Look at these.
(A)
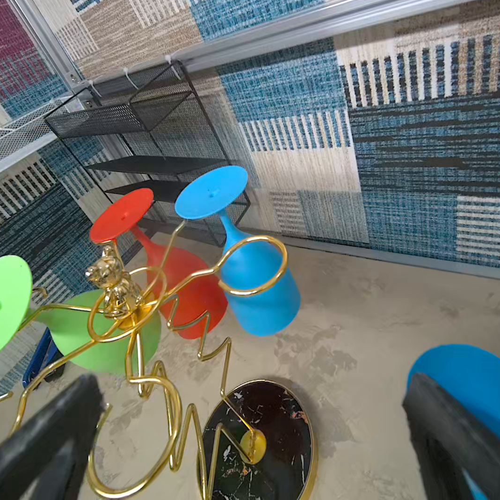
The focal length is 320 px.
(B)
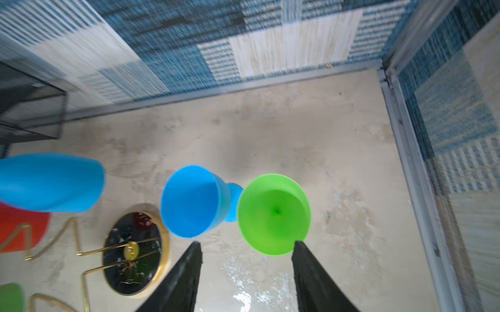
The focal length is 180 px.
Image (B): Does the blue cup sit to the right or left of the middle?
Left.
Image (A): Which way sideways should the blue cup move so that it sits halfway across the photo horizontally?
Left.
